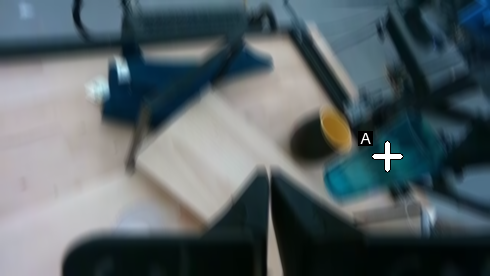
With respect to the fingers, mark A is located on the right.
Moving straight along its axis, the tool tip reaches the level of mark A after 21.1 centimetres.
